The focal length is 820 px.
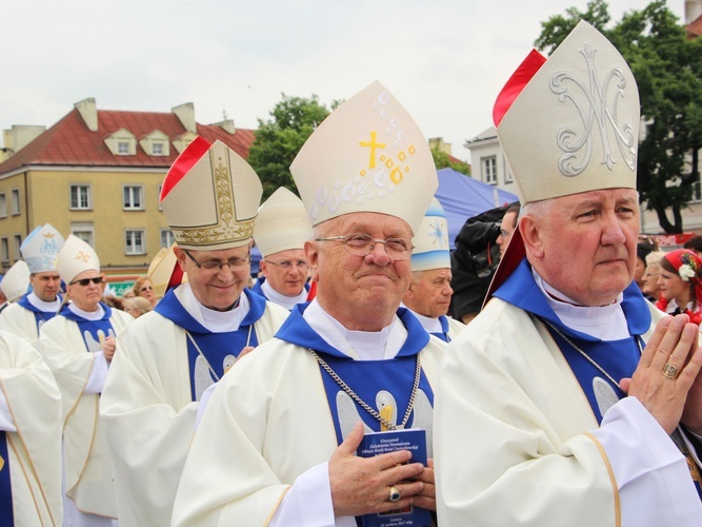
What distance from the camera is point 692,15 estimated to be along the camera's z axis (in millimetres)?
47513

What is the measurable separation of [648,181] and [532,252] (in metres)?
34.5

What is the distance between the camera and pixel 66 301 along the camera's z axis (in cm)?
907

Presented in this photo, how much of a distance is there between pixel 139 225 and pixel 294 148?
1587 cm

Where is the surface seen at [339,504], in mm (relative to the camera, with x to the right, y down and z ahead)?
(-38, 800, 2727)

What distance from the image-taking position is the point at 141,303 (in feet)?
30.5

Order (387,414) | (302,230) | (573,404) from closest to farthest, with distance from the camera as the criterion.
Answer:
1. (573,404)
2. (387,414)
3. (302,230)

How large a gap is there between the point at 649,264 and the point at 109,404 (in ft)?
15.0

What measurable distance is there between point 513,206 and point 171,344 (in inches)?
96.9

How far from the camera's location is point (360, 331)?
3295 mm

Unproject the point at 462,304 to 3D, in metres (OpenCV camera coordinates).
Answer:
(0.94, 0.34, 6.88)

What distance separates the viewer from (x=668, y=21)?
33758mm

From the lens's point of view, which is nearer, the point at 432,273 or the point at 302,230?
the point at 432,273

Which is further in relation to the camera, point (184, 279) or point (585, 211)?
point (184, 279)

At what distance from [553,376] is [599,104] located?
90cm

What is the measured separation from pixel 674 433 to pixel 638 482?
17.6 inches

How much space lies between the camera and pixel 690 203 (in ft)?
137

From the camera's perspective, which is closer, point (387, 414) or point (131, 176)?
point (387, 414)

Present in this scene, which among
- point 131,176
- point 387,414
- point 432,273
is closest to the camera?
point 387,414

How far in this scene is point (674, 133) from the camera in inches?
1352

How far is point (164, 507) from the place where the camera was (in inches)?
164

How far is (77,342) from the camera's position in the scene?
8529 millimetres

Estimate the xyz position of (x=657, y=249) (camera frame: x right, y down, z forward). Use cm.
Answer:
(318, -15, 852)
